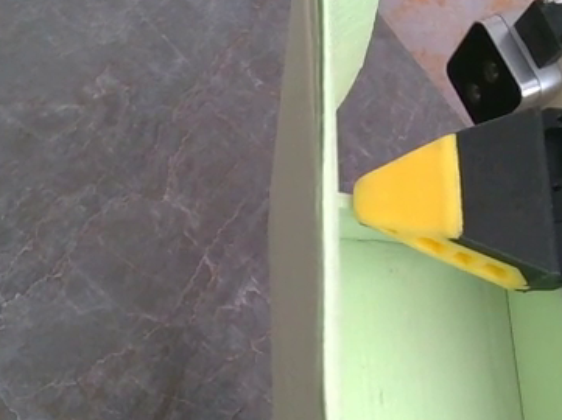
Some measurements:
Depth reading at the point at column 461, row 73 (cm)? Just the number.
28.2
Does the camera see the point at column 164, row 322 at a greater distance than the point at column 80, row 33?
No
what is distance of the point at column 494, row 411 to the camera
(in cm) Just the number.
22.8
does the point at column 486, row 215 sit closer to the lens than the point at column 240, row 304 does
Yes
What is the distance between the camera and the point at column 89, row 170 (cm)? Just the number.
35.7
